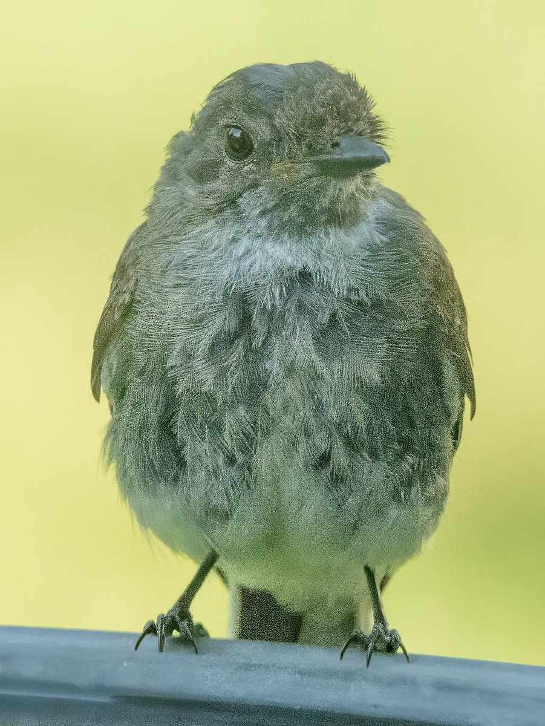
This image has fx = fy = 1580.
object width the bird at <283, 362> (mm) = 66
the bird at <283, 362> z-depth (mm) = 267
